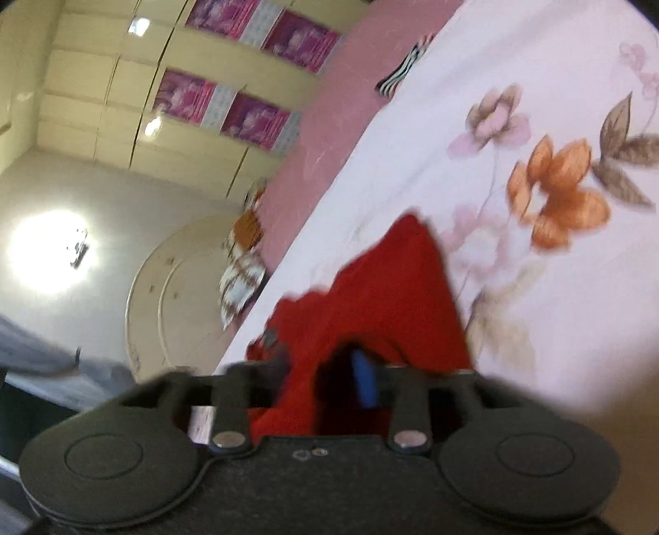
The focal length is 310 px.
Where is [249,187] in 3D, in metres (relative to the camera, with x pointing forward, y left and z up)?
(2.574, 0.646, 0.838)

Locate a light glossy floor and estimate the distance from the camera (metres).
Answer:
(82, 198), 1.780 metres

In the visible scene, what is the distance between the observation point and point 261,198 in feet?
7.233

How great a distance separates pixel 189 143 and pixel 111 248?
108.4 cm

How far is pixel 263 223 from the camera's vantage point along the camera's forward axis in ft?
6.224

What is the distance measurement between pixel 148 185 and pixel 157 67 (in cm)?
102.2

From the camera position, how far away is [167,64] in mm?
1645

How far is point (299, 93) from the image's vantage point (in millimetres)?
2028

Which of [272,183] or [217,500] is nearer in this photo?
[217,500]

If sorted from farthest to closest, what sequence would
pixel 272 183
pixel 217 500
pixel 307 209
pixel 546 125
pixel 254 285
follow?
pixel 272 183 → pixel 254 285 → pixel 307 209 → pixel 546 125 → pixel 217 500

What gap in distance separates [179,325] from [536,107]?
178.4 cm

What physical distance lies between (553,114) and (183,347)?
68.03 inches

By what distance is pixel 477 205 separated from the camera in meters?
0.135

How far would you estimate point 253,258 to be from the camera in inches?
63.89

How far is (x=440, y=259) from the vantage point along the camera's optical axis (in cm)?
14.1

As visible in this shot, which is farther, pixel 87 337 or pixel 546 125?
pixel 87 337

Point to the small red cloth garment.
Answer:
[383,288]

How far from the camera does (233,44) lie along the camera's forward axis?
165.7 cm

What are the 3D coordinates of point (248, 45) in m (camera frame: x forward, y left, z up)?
(1.689, 0.541, 1.710)
